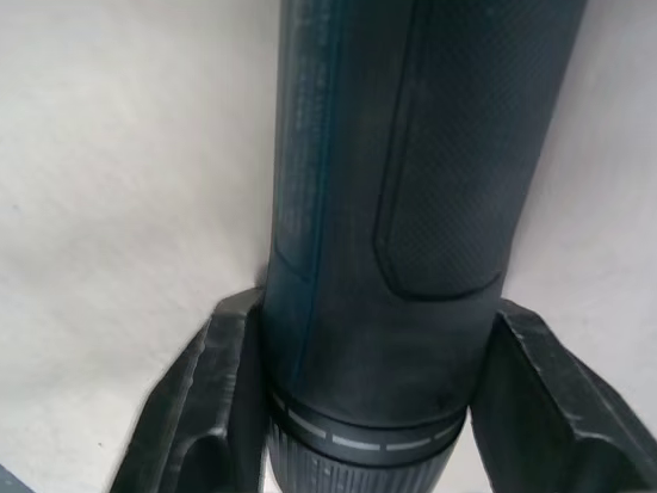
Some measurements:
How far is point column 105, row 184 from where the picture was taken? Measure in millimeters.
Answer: 86 millimetres
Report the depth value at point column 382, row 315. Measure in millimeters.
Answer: 65 millimetres
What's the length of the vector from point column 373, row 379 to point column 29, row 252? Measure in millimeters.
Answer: 75 millimetres
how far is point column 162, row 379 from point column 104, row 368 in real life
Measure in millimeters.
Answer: 54 millimetres
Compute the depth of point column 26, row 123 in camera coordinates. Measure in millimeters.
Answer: 81 millimetres
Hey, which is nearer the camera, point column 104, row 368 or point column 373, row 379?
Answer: point column 373, row 379
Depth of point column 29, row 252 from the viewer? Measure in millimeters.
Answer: 95 millimetres
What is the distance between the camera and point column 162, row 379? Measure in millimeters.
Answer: 67 millimetres
